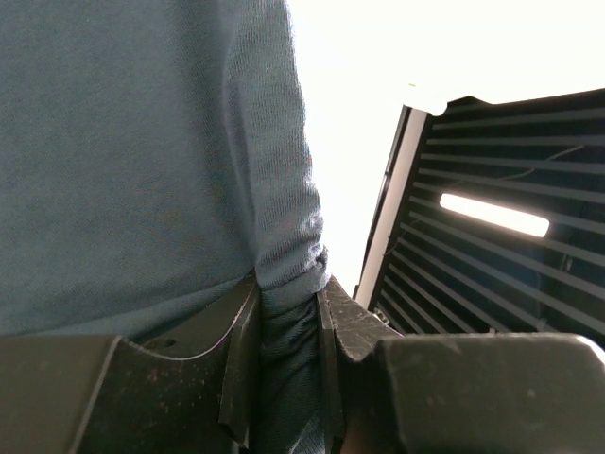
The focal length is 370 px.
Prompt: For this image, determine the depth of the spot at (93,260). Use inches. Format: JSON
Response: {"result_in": 5.3}

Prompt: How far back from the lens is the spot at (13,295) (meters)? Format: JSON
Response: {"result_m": 0.134}

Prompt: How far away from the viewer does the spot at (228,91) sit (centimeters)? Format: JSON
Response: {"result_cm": 11.1}

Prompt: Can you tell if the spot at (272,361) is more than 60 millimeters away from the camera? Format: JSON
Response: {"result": true}

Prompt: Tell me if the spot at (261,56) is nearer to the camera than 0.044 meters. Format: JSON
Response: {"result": false}

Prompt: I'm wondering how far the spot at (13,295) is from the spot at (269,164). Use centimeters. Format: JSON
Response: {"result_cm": 10.9}

